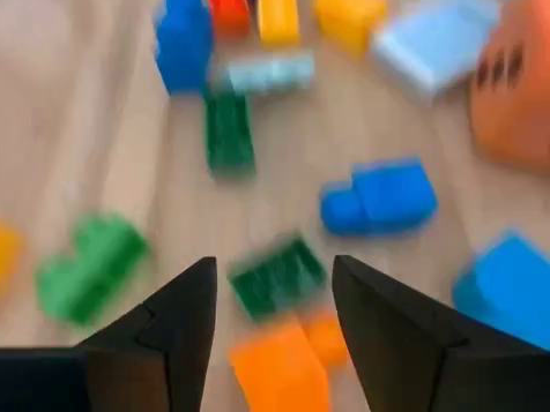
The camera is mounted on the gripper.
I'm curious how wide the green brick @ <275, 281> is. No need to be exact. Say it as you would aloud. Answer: thirty-three millimetres
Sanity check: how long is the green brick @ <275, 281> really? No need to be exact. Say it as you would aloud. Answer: forty-six millimetres
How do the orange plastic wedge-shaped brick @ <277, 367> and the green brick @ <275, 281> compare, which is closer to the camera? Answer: the orange plastic wedge-shaped brick
